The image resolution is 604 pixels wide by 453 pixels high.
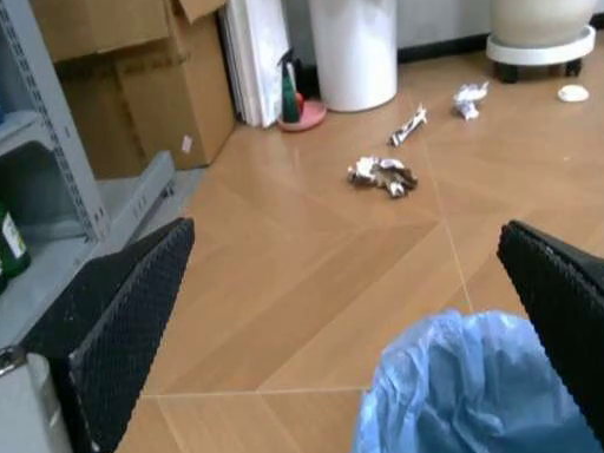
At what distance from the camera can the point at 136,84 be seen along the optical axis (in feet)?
4.564

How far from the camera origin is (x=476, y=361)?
14.08 inches

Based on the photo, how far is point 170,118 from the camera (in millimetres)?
1428

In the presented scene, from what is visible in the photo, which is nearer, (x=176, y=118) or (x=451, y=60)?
(x=176, y=118)

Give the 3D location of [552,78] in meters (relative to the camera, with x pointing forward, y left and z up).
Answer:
(1.470, -0.993, 0.439)

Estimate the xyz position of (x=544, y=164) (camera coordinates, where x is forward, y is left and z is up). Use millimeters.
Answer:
(1040, -678, 130)

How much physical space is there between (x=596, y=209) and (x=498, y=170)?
25.8cm

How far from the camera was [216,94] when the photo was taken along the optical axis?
1.571m

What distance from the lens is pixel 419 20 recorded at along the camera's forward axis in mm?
1918

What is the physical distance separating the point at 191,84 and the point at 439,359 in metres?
1.255

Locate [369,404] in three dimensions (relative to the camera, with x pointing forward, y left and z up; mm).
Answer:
(334, -60, -117)

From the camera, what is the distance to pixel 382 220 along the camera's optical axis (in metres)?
0.998

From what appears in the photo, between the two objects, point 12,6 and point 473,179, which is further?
point 473,179

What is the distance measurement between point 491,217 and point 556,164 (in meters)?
0.286

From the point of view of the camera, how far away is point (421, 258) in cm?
85.9

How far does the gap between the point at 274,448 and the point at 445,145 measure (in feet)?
3.069

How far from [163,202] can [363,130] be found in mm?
751

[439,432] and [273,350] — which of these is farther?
[273,350]

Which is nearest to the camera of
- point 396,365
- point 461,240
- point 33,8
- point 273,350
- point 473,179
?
point 396,365

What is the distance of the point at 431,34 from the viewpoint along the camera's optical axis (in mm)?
1935

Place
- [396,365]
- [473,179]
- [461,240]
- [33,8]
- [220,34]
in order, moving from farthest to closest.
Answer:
[220,34], [33,8], [473,179], [461,240], [396,365]

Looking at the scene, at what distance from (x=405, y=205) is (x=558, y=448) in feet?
2.382

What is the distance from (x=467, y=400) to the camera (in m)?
0.369
